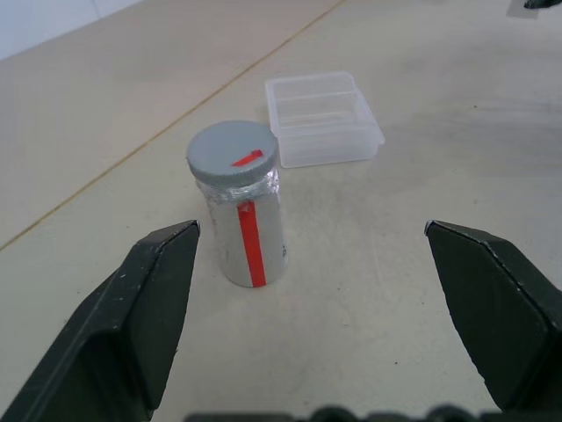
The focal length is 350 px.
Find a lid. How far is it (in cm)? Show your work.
Pixel: (233, 153)
Endpoints: (187, 153), (277, 153)
Apparent span = 277 - 187 = 90 px
Actual span ≈ 5.0 cm
Distance from the camera = focal length × actual span / apparent span = 350 × 5.0 / 90 = 19.4 cm
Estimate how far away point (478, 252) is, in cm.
7.7
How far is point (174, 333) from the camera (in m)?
0.078
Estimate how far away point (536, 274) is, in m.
0.068
